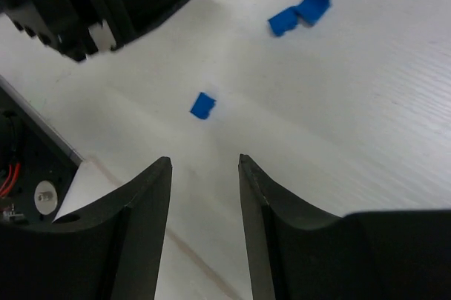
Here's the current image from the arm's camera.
- If the tiny blue brick @ column 204, row 104 were pushed toward the left edge of the photo, would it get horizontally farther from the tiny dark blue lego @ column 316, row 3?
= yes
- Would choosing the tiny dark blue lego @ column 316, row 3 be an error if the request was for whichever of the tiny dark blue lego @ column 316, row 3 and the tiny blue brick @ column 204, row 104 is further left in the image?
= yes
- Trimming the picture strip by strip from its top, does the tiny dark blue lego @ column 316, row 3 survive longer than the tiny blue brick @ column 204, row 104?
= no
